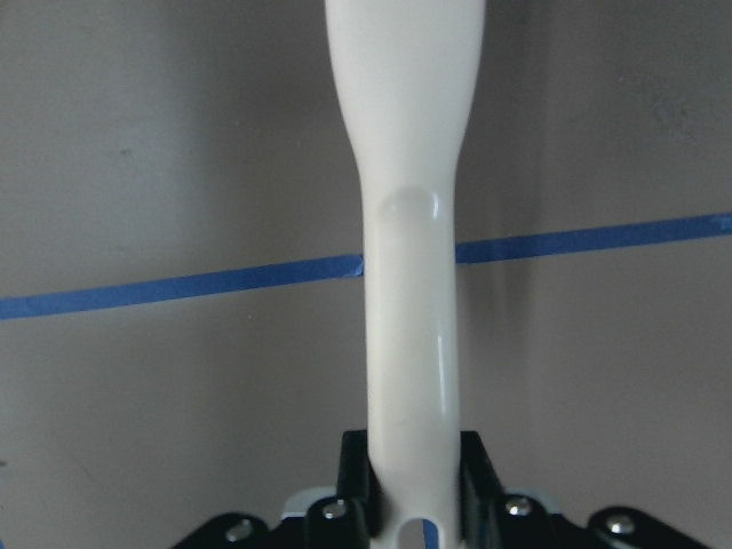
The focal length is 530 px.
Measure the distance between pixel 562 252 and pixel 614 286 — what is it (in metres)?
0.030

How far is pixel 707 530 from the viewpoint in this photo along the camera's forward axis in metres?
0.287

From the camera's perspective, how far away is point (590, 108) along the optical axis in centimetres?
20.4

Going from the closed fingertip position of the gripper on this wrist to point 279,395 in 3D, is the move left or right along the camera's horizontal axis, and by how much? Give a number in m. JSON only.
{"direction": "left", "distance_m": 0.055}

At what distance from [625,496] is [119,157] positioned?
0.293 m

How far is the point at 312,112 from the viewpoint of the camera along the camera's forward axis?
0.206 m

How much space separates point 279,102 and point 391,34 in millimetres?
84

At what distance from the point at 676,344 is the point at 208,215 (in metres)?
0.217

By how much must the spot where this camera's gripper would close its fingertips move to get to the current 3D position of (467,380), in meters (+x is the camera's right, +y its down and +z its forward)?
(0.034, -0.008, 0.091)

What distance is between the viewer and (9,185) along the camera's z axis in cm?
21.7

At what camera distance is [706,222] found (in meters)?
0.221

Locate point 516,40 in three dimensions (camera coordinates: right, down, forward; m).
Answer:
(0.054, -0.087, 0.195)

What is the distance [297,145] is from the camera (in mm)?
210

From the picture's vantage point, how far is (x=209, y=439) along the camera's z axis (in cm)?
26.5

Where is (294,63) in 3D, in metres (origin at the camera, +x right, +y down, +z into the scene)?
(-0.028, -0.080, 0.199)

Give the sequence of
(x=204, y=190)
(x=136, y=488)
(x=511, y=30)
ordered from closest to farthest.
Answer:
(x=511, y=30)
(x=204, y=190)
(x=136, y=488)

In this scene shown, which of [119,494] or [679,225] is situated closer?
[679,225]

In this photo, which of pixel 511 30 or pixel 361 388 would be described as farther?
pixel 361 388

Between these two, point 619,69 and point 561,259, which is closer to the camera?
point 619,69

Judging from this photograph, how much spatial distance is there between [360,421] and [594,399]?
11.3cm

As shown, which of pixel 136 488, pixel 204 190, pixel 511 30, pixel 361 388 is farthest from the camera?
pixel 136 488

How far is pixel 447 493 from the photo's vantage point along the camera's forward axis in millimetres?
137

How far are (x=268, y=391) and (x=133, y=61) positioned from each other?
15.2cm

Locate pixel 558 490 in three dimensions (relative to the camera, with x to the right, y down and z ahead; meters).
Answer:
(0.099, 0.111, 0.276)

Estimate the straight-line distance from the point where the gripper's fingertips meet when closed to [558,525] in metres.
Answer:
0.056

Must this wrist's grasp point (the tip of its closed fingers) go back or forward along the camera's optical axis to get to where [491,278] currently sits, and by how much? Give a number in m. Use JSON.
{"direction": "forward", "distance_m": 0.071}

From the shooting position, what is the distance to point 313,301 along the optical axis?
23.6 cm
